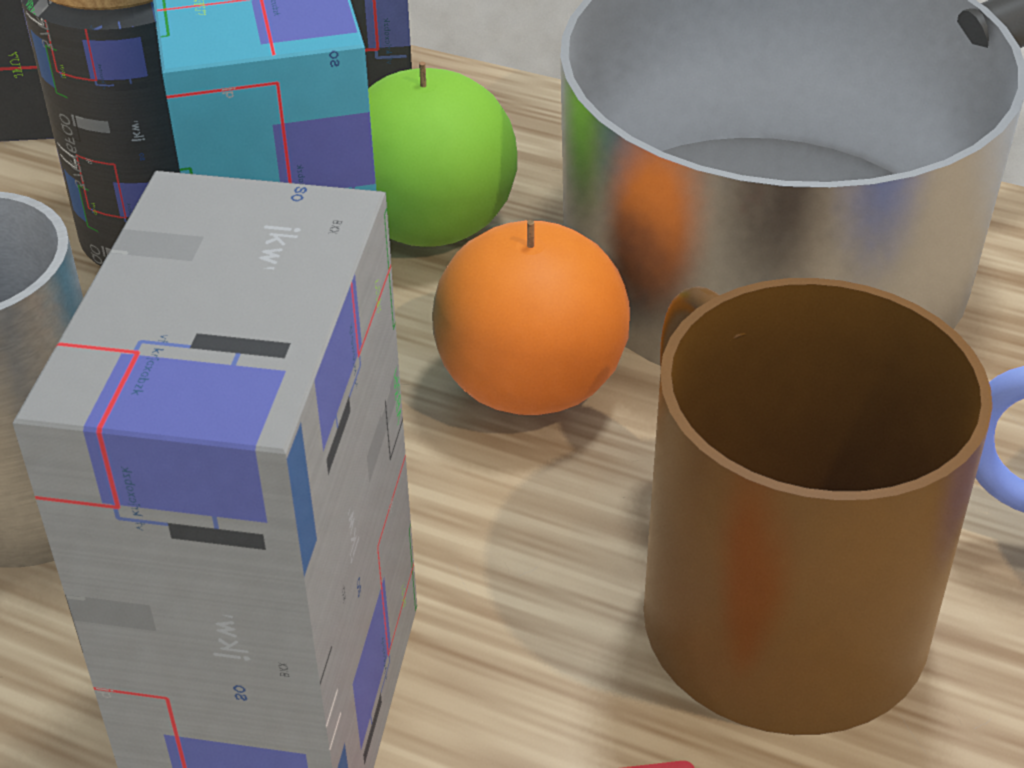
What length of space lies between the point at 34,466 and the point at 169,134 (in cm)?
26.7

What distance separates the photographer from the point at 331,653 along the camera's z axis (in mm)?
406

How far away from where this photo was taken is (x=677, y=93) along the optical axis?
2.269ft

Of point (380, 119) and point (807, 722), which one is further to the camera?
point (380, 119)

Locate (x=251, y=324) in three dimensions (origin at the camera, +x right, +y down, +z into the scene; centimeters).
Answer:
(-6.0, -1.4, 37.3)

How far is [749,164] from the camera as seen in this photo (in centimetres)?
69.9

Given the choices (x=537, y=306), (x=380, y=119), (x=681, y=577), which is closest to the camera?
(x=681, y=577)

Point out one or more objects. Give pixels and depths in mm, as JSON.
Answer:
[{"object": "box", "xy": [233, 477], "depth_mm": 351}]

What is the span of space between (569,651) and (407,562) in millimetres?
60

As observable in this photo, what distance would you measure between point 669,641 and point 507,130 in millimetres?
237

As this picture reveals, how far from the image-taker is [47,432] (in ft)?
1.15

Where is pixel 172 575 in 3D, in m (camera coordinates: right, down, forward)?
(-0.080, 0.045, 0.378)

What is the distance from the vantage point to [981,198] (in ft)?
1.88

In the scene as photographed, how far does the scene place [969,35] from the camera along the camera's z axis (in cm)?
62.5

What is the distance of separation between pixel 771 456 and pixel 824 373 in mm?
40

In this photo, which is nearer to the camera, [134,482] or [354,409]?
[134,482]

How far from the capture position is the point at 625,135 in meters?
0.56

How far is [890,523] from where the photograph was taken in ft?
1.39
